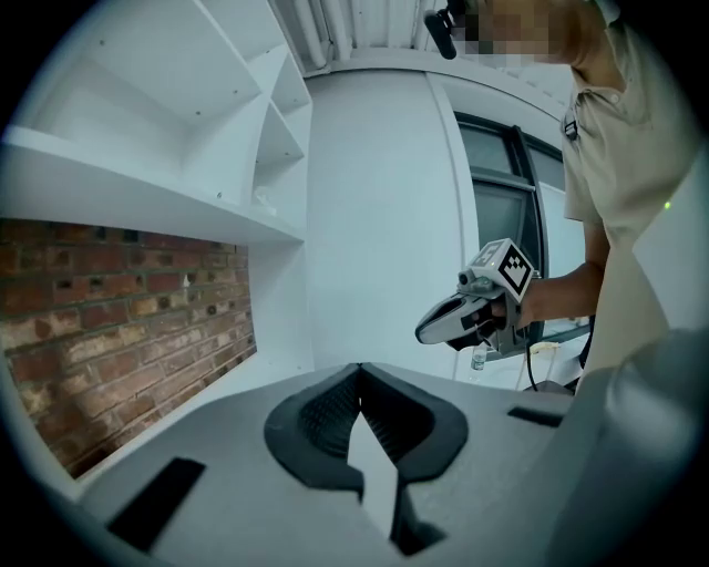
Pixel (335, 277) is farther from the camera than pixel (302, 142) by 34.2cm.
For pixel (312, 164) versus pixel (218, 267), closer to the camera is pixel (218, 267).
The distance separating pixel (218, 267) and pixel (435, 163) is roughly 118.1cm.
The camera is separated from pixel (254, 218) by 29.0cm.
The estimated distance from pixel (469, 156) to pixel (312, 164) is 139.4cm.
Depth comparison of pixel (469, 156) and pixel (435, 163): the farther is pixel (469, 156).
The 3D distance between pixel (335, 277) and pixel (302, 142) comes to 61.6cm.
